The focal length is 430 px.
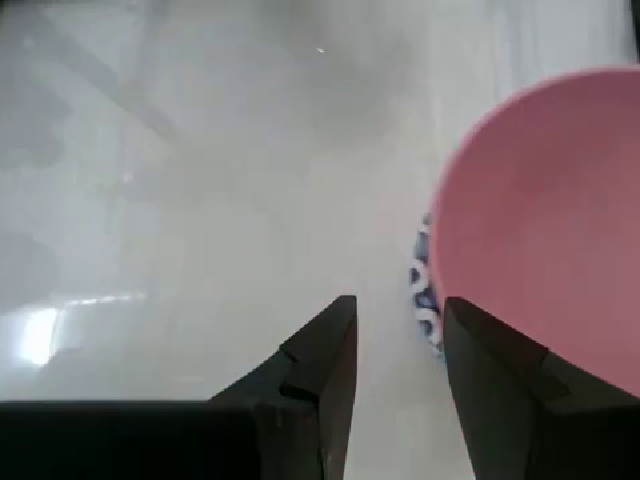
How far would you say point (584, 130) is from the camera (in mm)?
189

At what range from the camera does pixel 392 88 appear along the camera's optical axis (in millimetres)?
398

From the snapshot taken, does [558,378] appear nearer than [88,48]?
Yes

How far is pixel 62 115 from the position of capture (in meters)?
0.512

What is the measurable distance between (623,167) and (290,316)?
0.260m

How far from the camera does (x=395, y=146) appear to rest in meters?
0.381

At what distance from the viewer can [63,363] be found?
417mm

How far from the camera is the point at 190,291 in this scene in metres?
0.400

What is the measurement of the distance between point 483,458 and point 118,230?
434mm

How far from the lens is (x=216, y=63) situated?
46.9 cm

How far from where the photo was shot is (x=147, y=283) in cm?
41.6

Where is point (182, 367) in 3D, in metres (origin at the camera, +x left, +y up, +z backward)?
(0.117, -0.109, -0.381)

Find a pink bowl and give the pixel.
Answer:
(594,228)

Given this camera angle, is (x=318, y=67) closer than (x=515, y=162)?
No

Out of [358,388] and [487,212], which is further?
[358,388]

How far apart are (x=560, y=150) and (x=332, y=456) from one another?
184 millimetres

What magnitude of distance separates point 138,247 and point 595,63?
1.440 feet

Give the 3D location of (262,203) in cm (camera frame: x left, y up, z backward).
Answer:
(5.2, 3.4, -40.5)
